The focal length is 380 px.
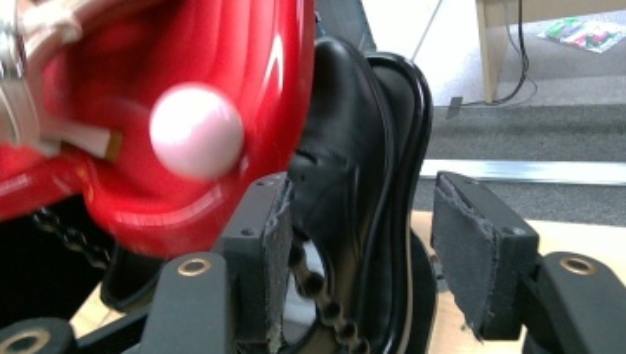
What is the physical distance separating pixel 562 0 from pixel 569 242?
1.188 meters

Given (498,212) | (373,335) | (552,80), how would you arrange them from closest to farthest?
(498,212), (373,335), (552,80)

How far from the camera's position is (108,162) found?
0.216m

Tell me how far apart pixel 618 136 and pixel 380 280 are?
1.385m

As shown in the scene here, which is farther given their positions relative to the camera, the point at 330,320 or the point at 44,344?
the point at 330,320

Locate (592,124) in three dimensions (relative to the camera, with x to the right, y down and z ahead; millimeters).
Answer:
(1010, -191, 1306)

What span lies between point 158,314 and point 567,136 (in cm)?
157.6

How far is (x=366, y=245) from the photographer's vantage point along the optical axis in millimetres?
274

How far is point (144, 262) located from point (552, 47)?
1.935 metres

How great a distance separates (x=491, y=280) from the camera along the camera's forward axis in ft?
0.233

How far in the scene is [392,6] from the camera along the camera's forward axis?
2.422 metres

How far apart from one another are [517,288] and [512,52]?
194.5 cm

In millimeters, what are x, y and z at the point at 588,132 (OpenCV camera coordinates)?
(982, -158, 1286)

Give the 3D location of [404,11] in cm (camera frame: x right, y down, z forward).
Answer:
(57.1, -102.5, 231.3)

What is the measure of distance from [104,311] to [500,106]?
154.4cm

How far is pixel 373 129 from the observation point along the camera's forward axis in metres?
0.269

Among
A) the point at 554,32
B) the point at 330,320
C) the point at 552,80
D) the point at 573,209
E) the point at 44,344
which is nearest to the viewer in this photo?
the point at 44,344

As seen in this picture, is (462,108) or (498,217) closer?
(498,217)

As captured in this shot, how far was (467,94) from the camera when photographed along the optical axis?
1666 mm

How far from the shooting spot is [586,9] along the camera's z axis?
3.926 ft

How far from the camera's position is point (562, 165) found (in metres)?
1.240

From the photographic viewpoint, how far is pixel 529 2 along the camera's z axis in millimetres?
1262

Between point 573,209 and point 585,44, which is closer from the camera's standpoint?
point 573,209
